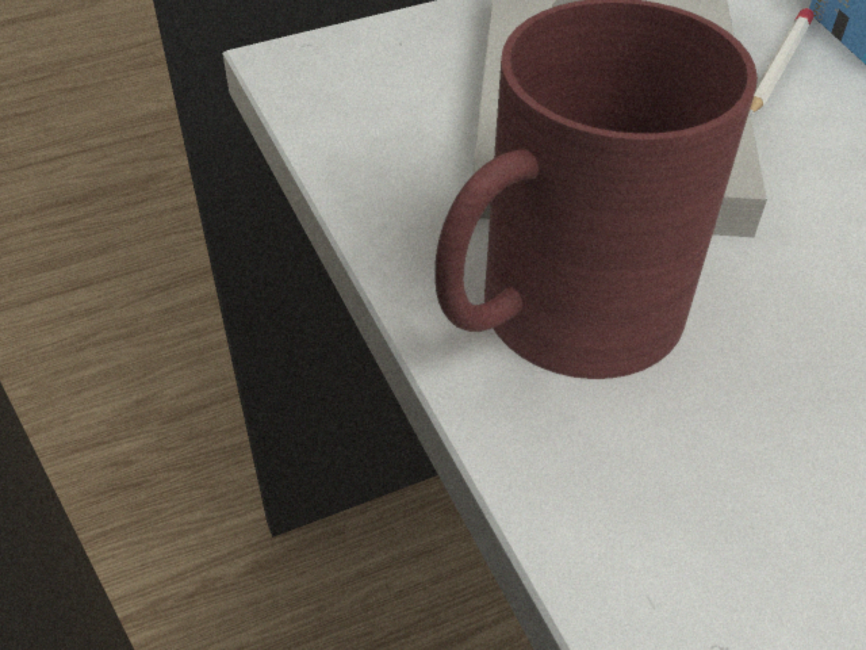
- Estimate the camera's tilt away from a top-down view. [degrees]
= 42
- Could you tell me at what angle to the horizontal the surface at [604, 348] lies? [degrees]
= 90
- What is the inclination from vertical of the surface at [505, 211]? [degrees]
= 0
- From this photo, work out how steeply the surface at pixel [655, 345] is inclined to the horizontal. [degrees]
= 90
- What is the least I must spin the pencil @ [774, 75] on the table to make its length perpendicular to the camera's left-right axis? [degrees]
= 28
